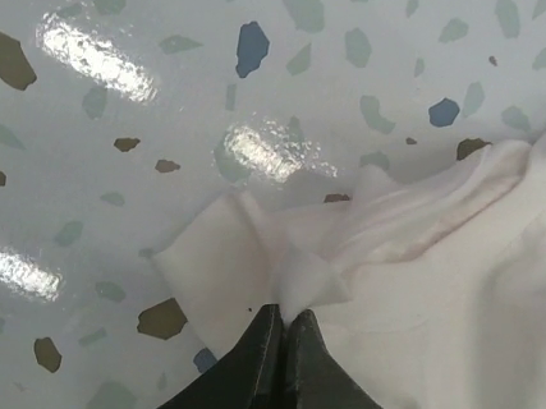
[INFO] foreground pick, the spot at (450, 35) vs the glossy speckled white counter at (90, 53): the glossy speckled white counter at (90, 53)
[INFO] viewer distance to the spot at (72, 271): 7.4 inches
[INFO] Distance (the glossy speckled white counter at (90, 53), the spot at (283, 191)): 3.4 inches
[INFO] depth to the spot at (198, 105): 7.7 inches
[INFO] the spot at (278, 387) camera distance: 3.6 inches
